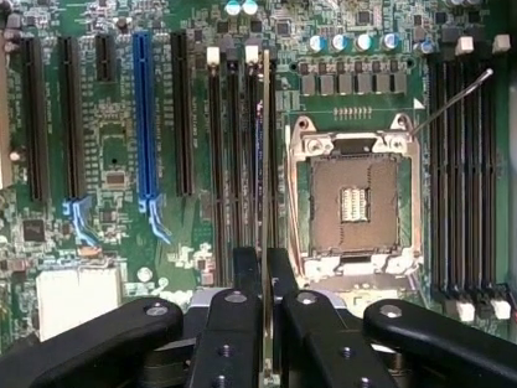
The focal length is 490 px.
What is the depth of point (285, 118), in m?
0.276
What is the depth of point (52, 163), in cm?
27.3
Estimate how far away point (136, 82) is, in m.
0.264
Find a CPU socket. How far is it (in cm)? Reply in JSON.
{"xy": [347, 192], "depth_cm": 27.8}
